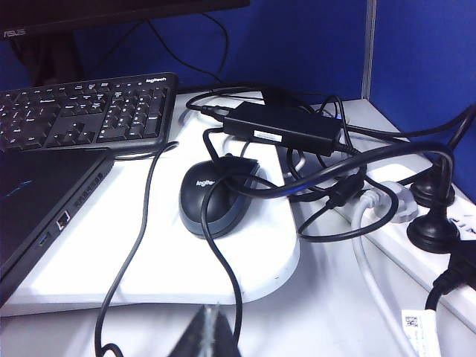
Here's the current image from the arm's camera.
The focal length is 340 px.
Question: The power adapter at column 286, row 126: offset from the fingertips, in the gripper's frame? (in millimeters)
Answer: Measured from the fingertips in the gripper frame, the power adapter at column 286, row 126 lies 53 mm to the right, 67 mm down and 290 mm forward.

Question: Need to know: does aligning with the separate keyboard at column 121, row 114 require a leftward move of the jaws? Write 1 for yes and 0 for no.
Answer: 1

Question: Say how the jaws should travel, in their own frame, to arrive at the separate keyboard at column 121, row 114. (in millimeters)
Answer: Move 153 mm to the left, 78 mm down and 348 mm forward.

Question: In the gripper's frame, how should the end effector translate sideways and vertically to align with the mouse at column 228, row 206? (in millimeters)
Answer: The sideways and vertical offset from the gripper's axis to the mouse at column 228, row 206 is 4 mm to the left and 70 mm down.

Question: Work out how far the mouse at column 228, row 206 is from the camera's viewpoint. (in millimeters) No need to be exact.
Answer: I'd estimate 255 mm.

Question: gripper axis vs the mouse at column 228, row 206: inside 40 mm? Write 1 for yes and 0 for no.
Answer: 0

